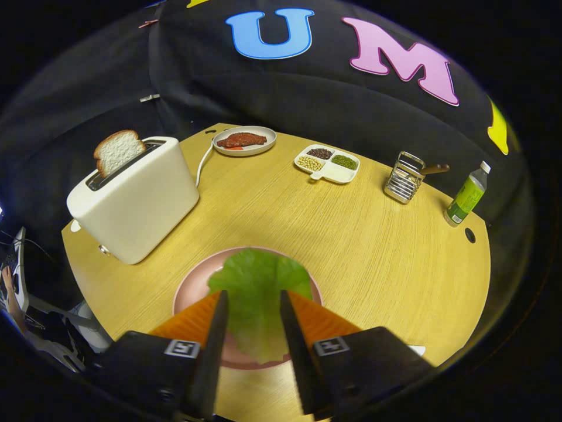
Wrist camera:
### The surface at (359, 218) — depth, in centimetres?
approx. 35.1 cm

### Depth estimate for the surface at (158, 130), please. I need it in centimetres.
approx. 80.5 cm

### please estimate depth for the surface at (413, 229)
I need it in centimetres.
approx. 33.3 cm

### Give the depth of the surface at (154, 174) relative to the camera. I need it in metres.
approx. 0.236 m

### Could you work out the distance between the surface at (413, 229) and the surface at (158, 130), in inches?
approx. 46.5 in

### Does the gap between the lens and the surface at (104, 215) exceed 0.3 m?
no

